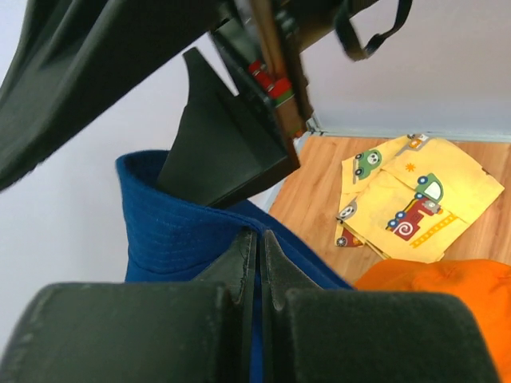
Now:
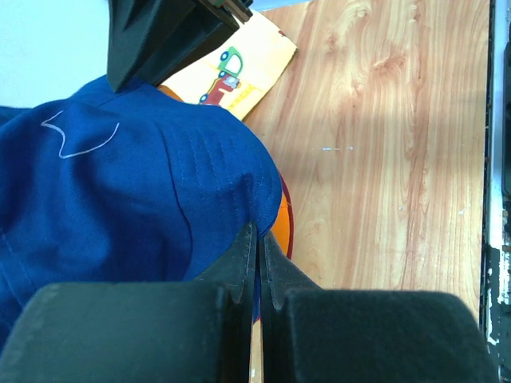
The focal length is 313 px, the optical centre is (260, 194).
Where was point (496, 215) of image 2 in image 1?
out of view
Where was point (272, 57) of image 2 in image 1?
[476, 192]
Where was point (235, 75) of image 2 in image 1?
[436, 201]
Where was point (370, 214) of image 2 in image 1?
out of view
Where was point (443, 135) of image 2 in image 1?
out of view
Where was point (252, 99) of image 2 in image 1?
[456, 228]
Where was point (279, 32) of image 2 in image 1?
[483, 169]
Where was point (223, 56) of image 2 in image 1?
[422, 180]
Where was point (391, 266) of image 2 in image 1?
out of view
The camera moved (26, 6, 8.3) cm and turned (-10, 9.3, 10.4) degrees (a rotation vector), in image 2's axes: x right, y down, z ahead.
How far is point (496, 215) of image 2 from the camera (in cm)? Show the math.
Match in image 1: out of view, so can't triangulate
Depth ≈ 31.5 cm
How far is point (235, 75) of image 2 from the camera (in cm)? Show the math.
Match in image 1: (436, 201)
Lens distortion: small
With the camera's turn undone = (436, 201) rotated by (10, -9.3, -10.4) degrees = (371, 122)
Parallax in x = 371 − 235 = 136 px
Pixels from centre = 371 − 260 = 111 px
Depth = (focal length × move right − pixels from centre × move ahead) / parallax = (313 × 26 − 111 × 8.3) / 136 = (8138 − 921.3) / 136 = 7216.7 / 136 = 53.1 cm
